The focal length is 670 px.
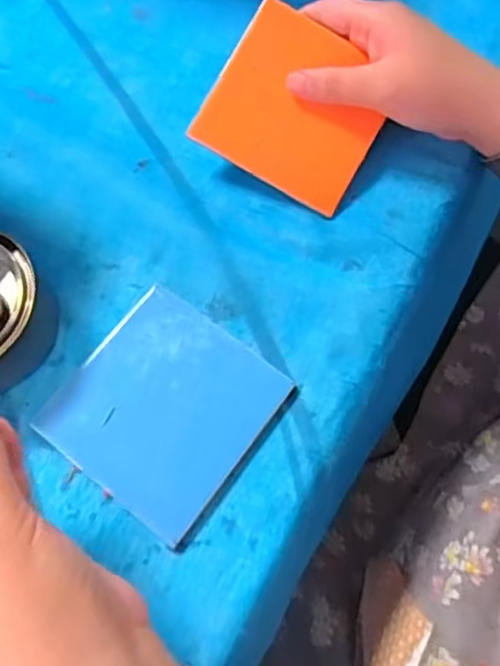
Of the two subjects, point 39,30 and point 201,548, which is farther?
point 39,30

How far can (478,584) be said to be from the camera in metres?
0.353

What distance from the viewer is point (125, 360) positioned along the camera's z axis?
0.377 m

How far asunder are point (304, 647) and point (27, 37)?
48.1 cm

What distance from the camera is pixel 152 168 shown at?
417mm

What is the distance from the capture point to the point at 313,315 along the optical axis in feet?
1.242

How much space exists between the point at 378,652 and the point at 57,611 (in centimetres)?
24.5

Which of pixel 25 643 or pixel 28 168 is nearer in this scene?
pixel 25 643

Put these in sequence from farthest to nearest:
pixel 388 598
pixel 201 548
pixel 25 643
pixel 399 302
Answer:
pixel 388 598 → pixel 399 302 → pixel 201 548 → pixel 25 643

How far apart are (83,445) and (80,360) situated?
48 mm

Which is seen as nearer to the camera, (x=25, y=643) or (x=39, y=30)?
(x=25, y=643)

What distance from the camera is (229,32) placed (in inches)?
17.79

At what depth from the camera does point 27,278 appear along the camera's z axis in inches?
14.04

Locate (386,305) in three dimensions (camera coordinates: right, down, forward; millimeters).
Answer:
(79, -18, 381)

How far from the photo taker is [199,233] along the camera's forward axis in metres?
0.399

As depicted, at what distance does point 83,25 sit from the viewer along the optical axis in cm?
45.7

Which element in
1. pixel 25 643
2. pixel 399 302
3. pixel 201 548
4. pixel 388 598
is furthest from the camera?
pixel 388 598

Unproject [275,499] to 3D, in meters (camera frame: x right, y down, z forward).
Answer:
(0.014, 0.081, 0.353)

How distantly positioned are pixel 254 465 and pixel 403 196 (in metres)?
0.182

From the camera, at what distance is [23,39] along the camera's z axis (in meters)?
0.457

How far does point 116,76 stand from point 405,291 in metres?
0.244

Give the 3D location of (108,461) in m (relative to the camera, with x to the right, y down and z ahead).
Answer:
(-0.071, 0.062, 0.358)

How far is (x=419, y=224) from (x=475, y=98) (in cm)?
8.0
